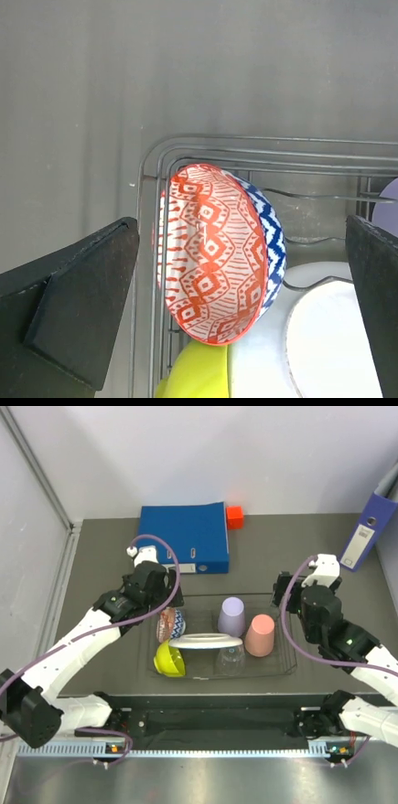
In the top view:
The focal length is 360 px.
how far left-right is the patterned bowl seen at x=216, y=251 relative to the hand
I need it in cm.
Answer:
left: 1.5 cm
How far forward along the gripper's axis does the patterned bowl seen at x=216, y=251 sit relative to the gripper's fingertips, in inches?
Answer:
about 1.1 in
